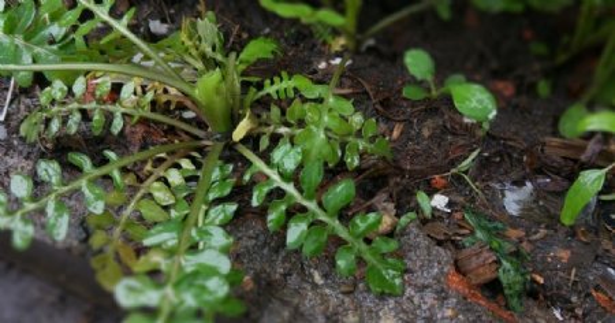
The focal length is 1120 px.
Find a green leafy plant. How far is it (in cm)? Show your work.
Position in the image: (504, 256)
Edge pixels: (469, 210), (522, 308)
Size in pixels = √((522 - 469)² + (308 - 210)²) = 111 px
Physical size ≈ 3.7 cm
Depth = focal length · physical size / size in pixels = 1120 · 3.7 / 111 = 37.3 cm
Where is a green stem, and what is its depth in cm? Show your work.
Position in the image: (105, 171)
Edge pixels: (11, 214), (201, 141)
Size in pixels = √((201 - 11)² + (214 - 141)²) = 204 px
Physical size ≈ 6.6 cm
Depth = focal length · physical size / size in pixels = 1120 · 6.6 / 204 = 36.2 cm
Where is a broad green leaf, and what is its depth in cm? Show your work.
Position in the image: (581, 193)
Edge pixels: (562, 222), (604, 169)
Size in pixels = √((604 - 562)² + (222 - 169)²) = 68 px
Physical size ≈ 2.3 cm
Depth = focal length · physical size / size in pixels = 1120 · 2.3 / 68 = 37.9 cm
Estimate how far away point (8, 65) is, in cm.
37.6
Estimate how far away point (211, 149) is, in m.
0.391
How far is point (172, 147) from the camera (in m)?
0.386
